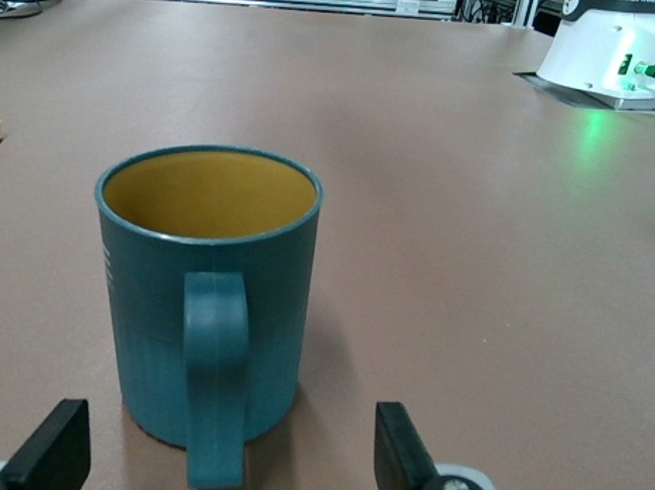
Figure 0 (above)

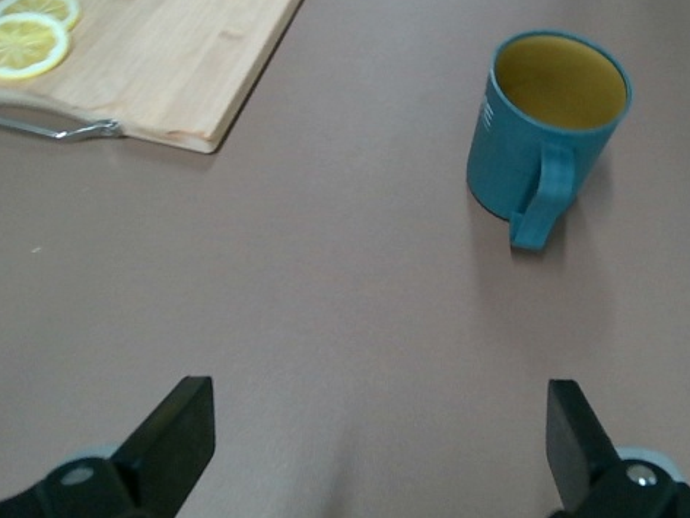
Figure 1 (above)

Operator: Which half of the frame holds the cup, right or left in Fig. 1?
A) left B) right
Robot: B)
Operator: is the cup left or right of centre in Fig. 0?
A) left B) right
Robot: A)
